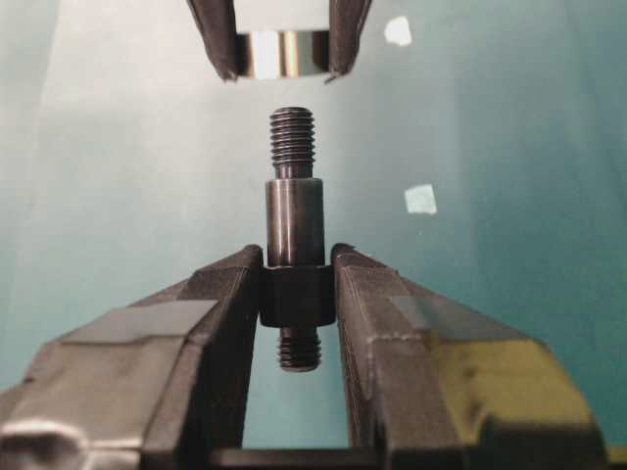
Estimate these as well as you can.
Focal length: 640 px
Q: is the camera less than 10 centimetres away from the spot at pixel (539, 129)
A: no
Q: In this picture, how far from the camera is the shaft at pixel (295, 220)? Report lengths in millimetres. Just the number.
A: 160
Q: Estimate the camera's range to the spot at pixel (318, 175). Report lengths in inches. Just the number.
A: 10.8
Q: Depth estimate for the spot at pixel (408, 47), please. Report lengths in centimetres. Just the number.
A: 29.4
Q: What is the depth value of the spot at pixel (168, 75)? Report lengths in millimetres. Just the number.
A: 313
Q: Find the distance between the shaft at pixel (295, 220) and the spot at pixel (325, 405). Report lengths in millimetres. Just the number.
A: 100
